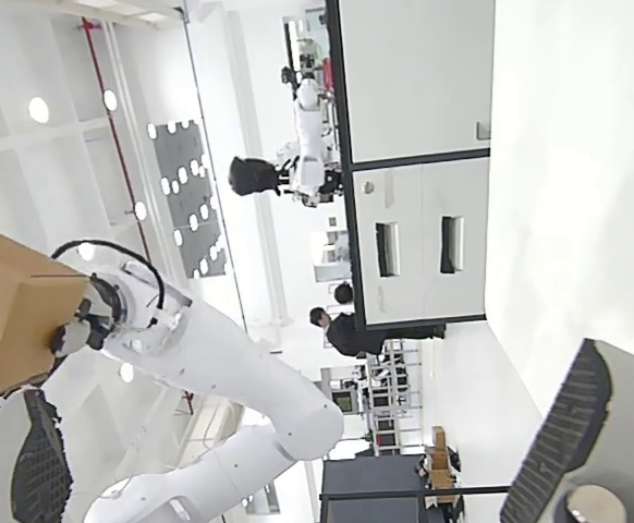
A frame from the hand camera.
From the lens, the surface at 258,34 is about 6.87 m away.
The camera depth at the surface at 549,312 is 0.56 m.
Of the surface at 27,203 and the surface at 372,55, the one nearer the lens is the surface at 372,55.
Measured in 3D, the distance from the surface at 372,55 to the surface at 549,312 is 0.61 m.
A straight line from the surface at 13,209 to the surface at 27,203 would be 0.24 m long.
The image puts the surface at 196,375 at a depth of 0.62 m.
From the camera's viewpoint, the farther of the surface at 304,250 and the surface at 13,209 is the surface at 304,250.
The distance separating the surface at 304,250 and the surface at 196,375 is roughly 6.39 m.
